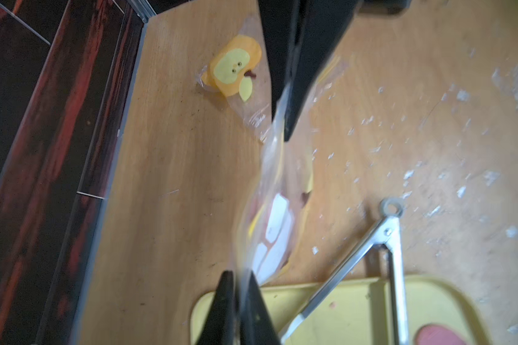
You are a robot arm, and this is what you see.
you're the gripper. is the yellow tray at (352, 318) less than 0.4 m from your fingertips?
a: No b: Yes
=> b
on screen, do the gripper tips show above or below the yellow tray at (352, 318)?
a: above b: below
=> a
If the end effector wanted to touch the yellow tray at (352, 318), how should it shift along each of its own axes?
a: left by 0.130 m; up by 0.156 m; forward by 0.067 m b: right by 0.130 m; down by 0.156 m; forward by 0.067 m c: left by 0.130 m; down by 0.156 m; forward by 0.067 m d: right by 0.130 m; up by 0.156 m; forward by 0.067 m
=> b
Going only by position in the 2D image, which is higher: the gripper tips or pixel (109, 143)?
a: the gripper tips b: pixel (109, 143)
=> b
